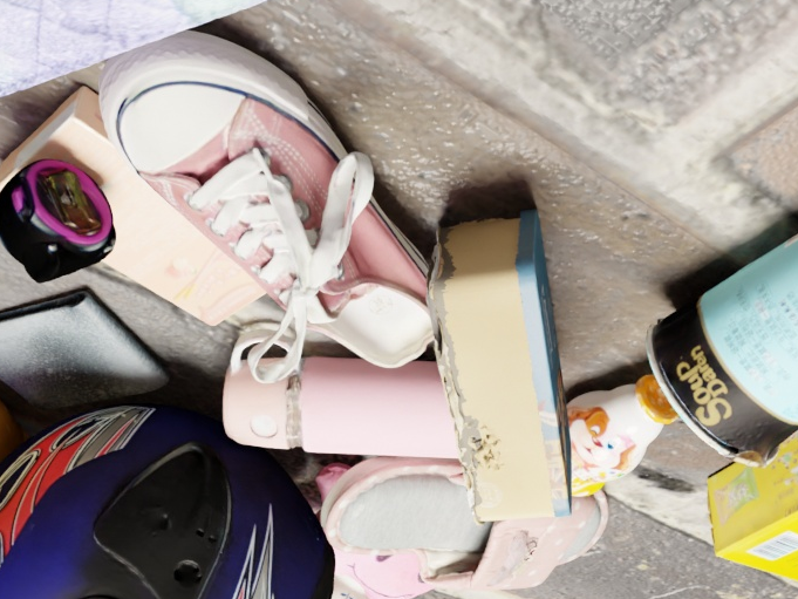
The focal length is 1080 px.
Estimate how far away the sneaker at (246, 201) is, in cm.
55.1
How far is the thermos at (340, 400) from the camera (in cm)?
72.0
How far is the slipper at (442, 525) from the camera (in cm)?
80.0
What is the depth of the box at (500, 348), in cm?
61.5
